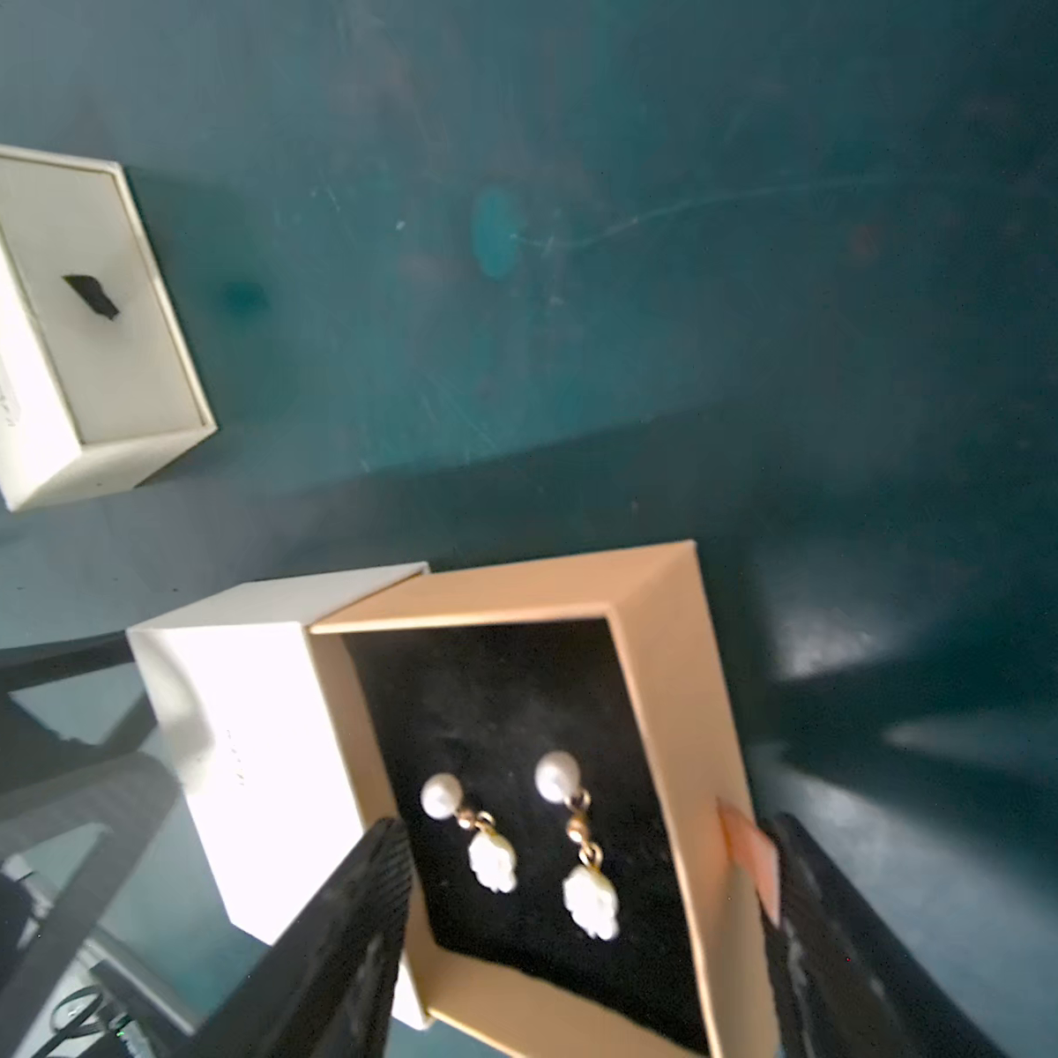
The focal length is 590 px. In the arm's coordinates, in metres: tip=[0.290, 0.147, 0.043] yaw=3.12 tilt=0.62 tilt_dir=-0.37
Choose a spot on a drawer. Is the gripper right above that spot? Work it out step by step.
Drawer: pixel (661, 659)
Going straight down, the gripper lands at: (620, 793)
Offset right in the image: about 0.008 m
Offset up in the image: about 0.030 m
Image right, in the arm's axes = (cos(yaw), sin(yaw)) = (cos(3.12), sin(3.12)) = (-1.000, 0.022)
Image up, in the arm's axes = (-sin(yaw), cos(yaw)) = (-0.022, -1.000)
Move = offset right * image right + offset up * image up = 0.008 * (-1.000, 0.022) + 0.030 * (-0.022, -1.000) = (-0.009, -0.030) m
Goal = tip + move = (0.290, 0.147) + (-0.009, -0.030) = (0.281, 0.117) m
Length of the move = sqrt((-0.009)^2 + (-0.030)^2) = 0.031 m
Lined up (within 0.02 m)? 0.031 >= 0.02, so no
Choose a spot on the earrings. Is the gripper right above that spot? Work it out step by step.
Earrings: pixel (590, 902)
Going straight down, the gripper lands at: (620, 793)
Offset right in the image: about -0.004 m
Offset up in the image: about -0.022 m
Image right, in the arm's axes = (cos(yaw), sin(yaw)) = (cos(3.12), sin(3.12)) = (-1.000, 0.022)
Image up, in the arm's axes = (-sin(yaw), cos(yaw)) = (-0.022, -1.000)
Move = offset right * image right + offset up * image up = -0.004 * (-1.000, 0.022) + (-0.022) * (-0.022, -1.000) = (0.004, 0.022) m
Goal = tip + move = (0.290, 0.147) + (0.004, 0.022) = (0.294, 0.169) m
Length of the move = sqrt(0.004^2 + 0.022^2) = 0.022 m
Lined up (within 0.02 m)? 0.022 >= 0.02, so no
